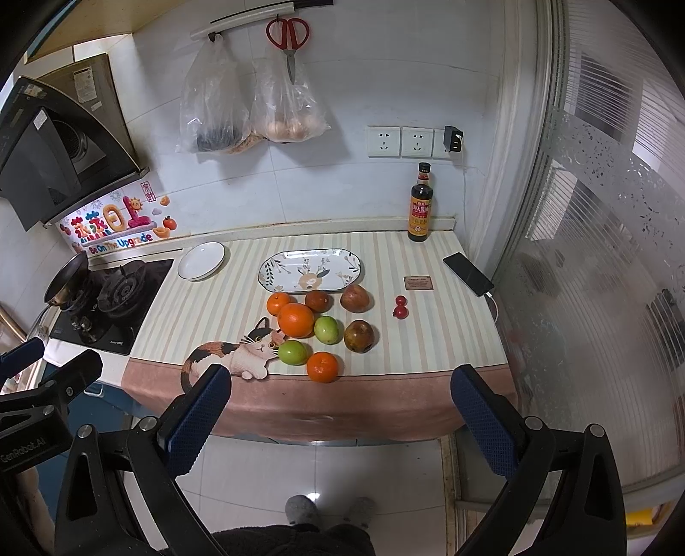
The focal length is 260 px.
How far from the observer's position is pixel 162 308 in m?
0.67

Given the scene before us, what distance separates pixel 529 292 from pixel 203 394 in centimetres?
71.8

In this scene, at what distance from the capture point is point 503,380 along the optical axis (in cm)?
47.2

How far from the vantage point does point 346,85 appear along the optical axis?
19.27 inches

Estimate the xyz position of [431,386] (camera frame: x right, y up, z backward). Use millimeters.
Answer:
(181, -193, -485)

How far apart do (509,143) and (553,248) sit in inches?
10.34

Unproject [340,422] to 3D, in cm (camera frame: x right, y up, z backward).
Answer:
(-0.3, -26.4, -48.4)

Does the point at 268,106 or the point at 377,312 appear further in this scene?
the point at 377,312

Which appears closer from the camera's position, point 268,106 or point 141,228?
point 268,106

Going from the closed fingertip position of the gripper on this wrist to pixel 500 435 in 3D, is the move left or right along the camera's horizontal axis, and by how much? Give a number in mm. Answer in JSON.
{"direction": "right", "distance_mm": 53}

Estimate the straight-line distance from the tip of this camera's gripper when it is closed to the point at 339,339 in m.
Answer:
0.45

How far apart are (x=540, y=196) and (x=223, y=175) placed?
853 millimetres

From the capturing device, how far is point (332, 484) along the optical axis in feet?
3.10

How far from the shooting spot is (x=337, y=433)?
531 mm

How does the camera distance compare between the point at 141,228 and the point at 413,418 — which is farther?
the point at 141,228

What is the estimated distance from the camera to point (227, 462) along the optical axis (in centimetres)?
100.7

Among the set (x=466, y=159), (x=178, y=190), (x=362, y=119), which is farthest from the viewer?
(x=178, y=190)

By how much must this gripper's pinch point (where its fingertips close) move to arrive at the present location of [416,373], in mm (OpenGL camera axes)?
(152, -133, -379)

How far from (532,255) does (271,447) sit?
4.203 ft

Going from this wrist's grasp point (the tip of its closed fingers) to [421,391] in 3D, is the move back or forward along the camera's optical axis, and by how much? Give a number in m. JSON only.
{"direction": "forward", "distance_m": 0.350}

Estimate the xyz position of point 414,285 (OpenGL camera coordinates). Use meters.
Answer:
(0.186, 0.013, -0.664)

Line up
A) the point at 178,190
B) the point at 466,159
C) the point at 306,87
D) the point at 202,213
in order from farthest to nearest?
the point at 202,213 > the point at 178,190 > the point at 466,159 > the point at 306,87

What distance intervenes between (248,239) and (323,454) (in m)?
0.97

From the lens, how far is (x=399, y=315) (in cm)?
59.4

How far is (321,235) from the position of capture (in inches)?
32.49

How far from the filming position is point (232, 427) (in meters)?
0.55

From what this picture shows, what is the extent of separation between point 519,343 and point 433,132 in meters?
0.61
